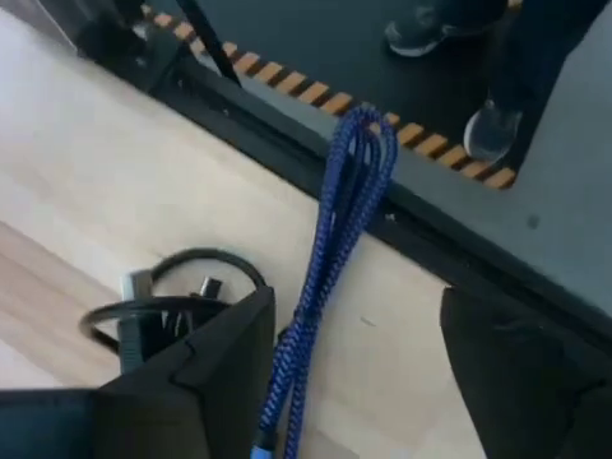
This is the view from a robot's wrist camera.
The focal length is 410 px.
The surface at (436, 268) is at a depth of 14.0 cm.
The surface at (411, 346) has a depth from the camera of 13.7 cm.
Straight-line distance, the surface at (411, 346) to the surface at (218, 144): 9.8 cm.
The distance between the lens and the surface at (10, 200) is 15.0 cm.
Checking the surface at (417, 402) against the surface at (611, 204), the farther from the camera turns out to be the surface at (611, 204).
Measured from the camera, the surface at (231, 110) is 15.6 cm away.
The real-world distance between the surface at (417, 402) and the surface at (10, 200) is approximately 15.8 cm.
